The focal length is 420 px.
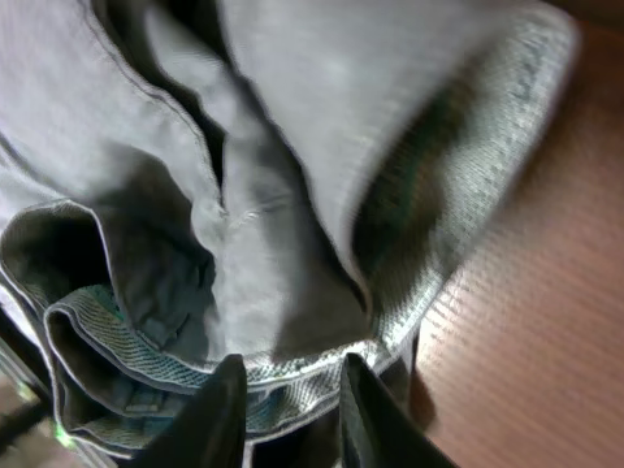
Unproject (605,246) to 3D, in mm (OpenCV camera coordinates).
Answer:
(92, 4, 136)

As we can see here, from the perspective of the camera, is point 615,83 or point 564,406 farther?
point 564,406

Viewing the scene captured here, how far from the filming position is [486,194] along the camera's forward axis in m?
0.116

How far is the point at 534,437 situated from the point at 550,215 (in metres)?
0.091

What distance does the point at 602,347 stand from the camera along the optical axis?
0.479ft

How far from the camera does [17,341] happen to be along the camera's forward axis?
40.8 centimetres

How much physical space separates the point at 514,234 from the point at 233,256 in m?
0.096

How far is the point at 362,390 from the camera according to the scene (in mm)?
75

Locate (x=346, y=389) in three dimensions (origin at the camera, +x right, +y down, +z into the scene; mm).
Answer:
(7, 31, 83)

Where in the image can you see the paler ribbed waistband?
[311,371]

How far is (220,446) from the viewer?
64 millimetres

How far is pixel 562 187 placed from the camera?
0.137 metres

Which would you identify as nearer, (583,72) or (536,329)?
(583,72)

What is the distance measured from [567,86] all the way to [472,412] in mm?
130

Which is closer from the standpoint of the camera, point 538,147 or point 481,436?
point 538,147

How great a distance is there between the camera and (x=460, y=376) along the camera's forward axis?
0.177 metres

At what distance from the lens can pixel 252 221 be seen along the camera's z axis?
118 millimetres

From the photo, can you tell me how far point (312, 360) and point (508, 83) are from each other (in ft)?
0.282
